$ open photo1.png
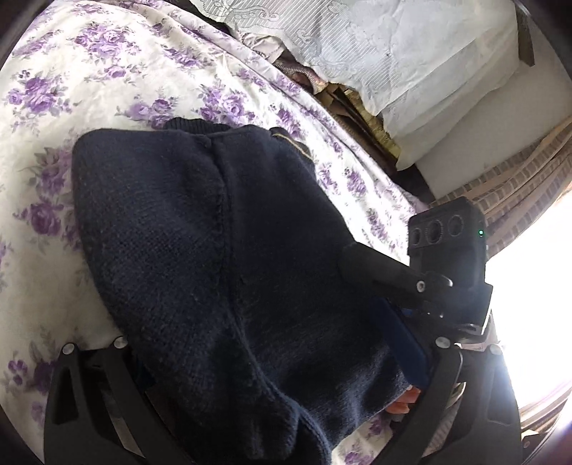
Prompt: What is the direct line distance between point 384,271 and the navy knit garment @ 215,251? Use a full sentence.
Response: The 3D distance between point 384,271 and the navy knit garment @ 215,251 comes to 7.8 cm.

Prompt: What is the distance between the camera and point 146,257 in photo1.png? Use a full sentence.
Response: Point 146,257 in photo1.png lies at roughly 7.4 cm from the camera.

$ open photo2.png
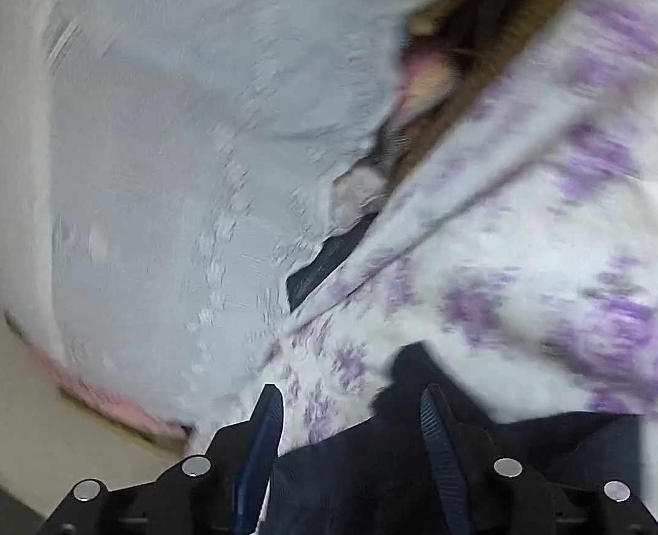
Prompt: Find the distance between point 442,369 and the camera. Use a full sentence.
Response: Along the camera's viewing axis, point 442,369 is 22.3 cm out.

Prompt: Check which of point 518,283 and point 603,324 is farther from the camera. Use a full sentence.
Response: Comparing point 518,283 with point 603,324, the object at greater depth is point 518,283.

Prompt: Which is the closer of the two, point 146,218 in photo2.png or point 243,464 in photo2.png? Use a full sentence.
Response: Checking point 146,218 in photo2.png against point 243,464 in photo2.png, the one with less depth is point 243,464 in photo2.png.

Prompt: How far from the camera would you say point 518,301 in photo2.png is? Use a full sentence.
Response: The depth of point 518,301 in photo2.png is 16.8 cm.

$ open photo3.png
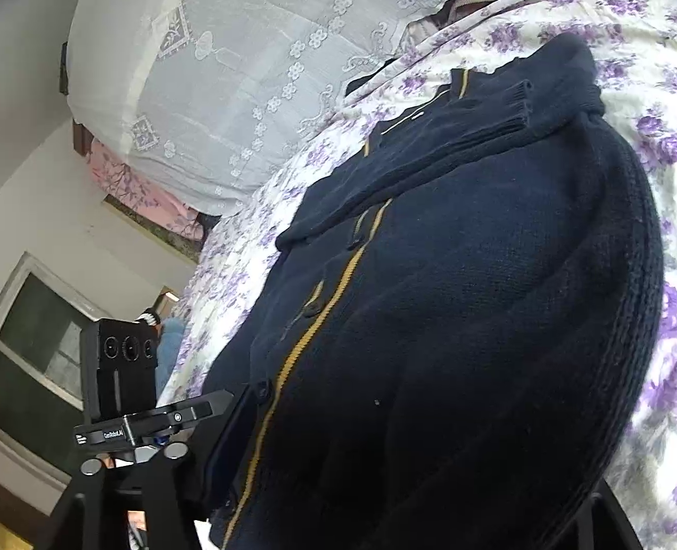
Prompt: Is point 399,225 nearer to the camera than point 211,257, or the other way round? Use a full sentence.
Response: Weighing point 211,257 against point 399,225 for camera distance, the nearer is point 399,225.

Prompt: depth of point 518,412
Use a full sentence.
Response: Looking through the camera, point 518,412 is about 6.8 cm away.

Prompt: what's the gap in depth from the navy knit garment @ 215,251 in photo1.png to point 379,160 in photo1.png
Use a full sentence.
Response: The offset in depth of point 379,160 in photo1.png relative to the navy knit garment @ 215,251 in photo1.png is 61.7 cm.

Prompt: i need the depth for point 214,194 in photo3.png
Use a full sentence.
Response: The camera's distance to point 214,194 in photo3.png comes out to 114.9 cm.

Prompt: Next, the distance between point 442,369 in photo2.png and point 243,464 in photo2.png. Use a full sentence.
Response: Point 243,464 in photo2.png lies at a distance from point 442,369 in photo2.png of about 17.0 cm.

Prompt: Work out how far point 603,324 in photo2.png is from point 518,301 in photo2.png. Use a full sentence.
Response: The segment joining point 603,324 in photo2.png and point 518,301 in photo2.png has a length of 5.2 cm.

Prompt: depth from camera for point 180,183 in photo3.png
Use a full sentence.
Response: The distance between the lens and point 180,183 in photo3.png is 112.6 cm.

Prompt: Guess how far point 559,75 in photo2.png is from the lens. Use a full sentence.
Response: The z-distance from the camera to point 559,75 in photo2.png is 15.1 cm.

